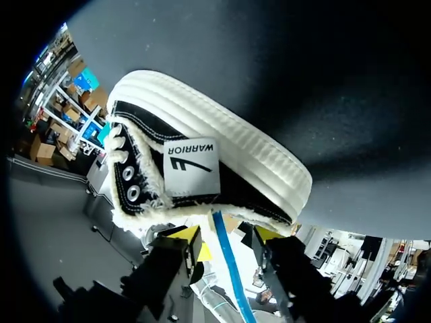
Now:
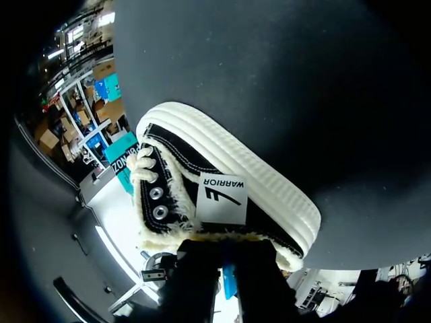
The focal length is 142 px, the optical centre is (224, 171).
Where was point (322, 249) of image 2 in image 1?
[322, 212]
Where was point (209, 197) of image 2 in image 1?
[176, 168]
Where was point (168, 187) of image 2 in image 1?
[138, 164]
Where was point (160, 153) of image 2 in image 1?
[128, 129]
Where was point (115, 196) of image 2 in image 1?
hidden
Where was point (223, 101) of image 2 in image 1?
[178, 58]
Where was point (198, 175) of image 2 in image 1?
[163, 145]
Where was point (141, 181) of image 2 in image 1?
[114, 163]
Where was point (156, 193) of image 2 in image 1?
[128, 173]
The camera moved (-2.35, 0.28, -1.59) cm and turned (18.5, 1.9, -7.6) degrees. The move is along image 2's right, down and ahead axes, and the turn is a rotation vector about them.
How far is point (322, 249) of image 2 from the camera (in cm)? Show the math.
Same point in image 1: (322, 212)
Lens distortion: too large to triangulate
Estimated depth ≈ 12.6 cm
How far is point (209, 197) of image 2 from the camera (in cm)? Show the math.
Same point in image 1: (176, 168)
Lens distortion: small
With the camera's turn undone = (176, 168) rotated by (-18.5, -1.9, 7.6) degrees = (166, 208)
Parallax in x = 166 - 209 = -43 px
Pixels from centre = 166 - 224 = -58 px
Depth = (focal length · move right - pixels from centre · move ahead) / parallax = (142 · (-2.35) - (-58) · (-1.59)) / (-43) = (-333.7 - 92.22) / (-43) = -425.92 / (-43) = 9.9 cm
